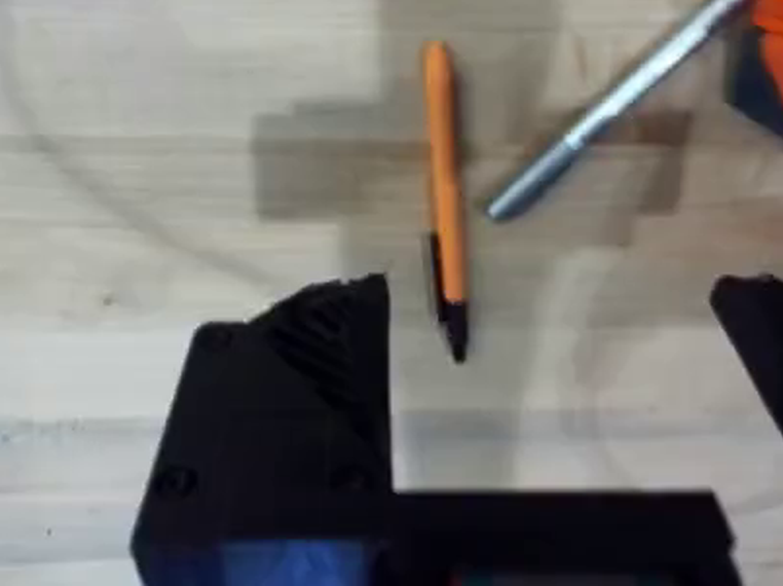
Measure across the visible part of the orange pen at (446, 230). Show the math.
Actual size ≈ 14.5 cm
Opposite edges: (434, 41), (455, 358)
Size in pixels = √((455 - 434)² + (358 - 41)²) = 318 px
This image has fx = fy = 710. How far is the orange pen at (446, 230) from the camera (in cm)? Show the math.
Distance = focal length × actual size / size in pixels = 710 × 14.5 / 318 = 32.4 cm
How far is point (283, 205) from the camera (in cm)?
31.0
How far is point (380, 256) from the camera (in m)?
0.322
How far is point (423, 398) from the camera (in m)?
0.353
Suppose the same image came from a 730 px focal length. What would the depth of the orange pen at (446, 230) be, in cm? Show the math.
Distance = focal length × actual size / size in pixels = 730 × 14.5 / 318 = 33.3 cm
